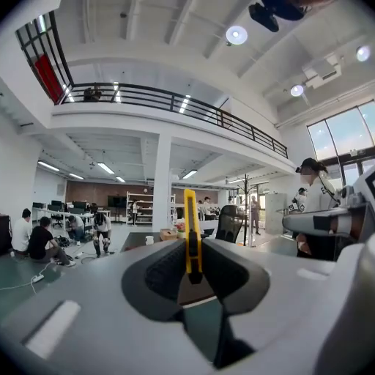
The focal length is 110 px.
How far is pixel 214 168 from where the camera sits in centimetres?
408.4

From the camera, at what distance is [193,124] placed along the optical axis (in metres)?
1.824

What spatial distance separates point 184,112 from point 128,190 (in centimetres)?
431.8

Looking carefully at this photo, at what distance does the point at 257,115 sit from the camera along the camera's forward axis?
342.5 cm

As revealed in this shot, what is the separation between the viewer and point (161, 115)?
64.19 inches

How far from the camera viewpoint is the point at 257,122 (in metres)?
3.348

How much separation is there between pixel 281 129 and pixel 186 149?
5.131m

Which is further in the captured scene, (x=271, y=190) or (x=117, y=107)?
(x=271, y=190)

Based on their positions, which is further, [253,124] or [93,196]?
[93,196]

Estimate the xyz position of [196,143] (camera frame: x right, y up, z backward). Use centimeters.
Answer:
(15.3, 81.9, -198.3)

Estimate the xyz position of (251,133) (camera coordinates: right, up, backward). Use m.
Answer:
(1.942, 1.655, -2.868)

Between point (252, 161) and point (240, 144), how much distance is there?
0.650 metres

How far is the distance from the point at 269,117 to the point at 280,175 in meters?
2.595

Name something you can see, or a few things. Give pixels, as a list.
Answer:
- utility knife (191, 235)

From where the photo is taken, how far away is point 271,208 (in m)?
4.160

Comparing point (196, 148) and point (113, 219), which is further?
point (113, 219)

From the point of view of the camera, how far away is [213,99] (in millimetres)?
3597

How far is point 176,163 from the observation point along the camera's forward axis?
3704 millimetres
